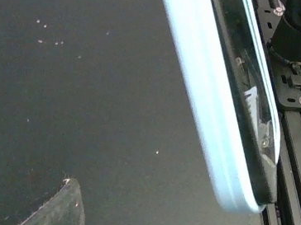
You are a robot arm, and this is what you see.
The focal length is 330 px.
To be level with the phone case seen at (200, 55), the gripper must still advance 16 mm.
